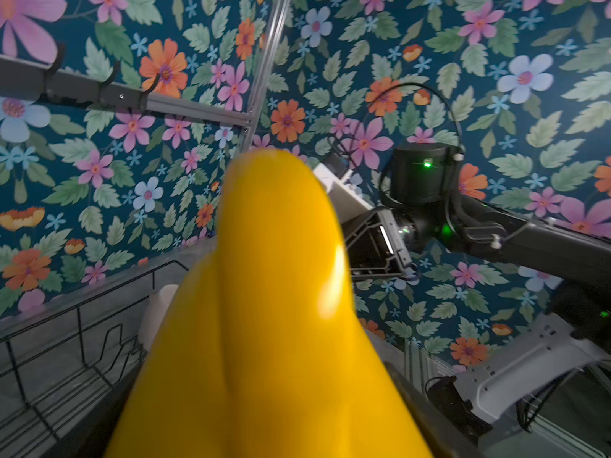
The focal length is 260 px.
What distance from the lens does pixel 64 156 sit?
392 millimetres

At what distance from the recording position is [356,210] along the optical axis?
318 mm

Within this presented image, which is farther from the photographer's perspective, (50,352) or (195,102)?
(195,102)

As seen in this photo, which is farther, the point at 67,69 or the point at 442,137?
the point at 442,137

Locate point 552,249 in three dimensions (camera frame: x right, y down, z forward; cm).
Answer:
(26.4, 2.1, 32.4)

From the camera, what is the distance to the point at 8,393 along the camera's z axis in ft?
1.019

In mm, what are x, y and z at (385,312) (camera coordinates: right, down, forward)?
(243, 248, 856)

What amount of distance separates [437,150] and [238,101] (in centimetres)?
62.5

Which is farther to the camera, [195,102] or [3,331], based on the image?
[195,102]

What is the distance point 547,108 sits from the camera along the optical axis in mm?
632

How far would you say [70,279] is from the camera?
48.6 centimetres

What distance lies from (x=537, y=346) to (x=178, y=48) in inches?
30.31

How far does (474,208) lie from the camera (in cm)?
34.2

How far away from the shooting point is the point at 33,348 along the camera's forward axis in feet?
1.208

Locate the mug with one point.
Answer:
[156,317]

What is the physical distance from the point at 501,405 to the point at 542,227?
0.938 ft

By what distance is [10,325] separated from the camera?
0.386 metres

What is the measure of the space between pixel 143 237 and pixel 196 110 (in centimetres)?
34.3
